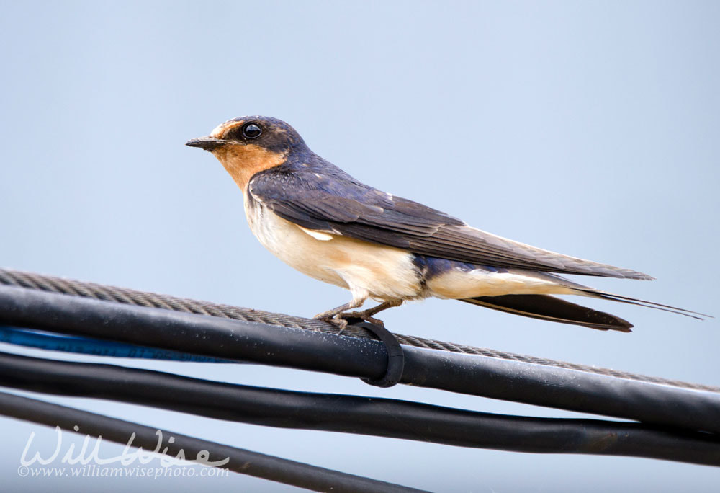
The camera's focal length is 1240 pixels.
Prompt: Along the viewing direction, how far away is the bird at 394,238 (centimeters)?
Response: 40.3 centimeters

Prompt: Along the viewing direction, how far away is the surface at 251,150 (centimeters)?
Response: 45.6 centimeters

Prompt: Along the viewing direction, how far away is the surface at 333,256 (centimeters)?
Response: 40.9 centimeters

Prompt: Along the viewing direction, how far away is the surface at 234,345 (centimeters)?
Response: 28.1 centimeters

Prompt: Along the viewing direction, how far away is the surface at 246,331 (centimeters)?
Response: 28.4 centimeters

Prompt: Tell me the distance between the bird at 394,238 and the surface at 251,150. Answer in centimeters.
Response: 8.0 centimeters

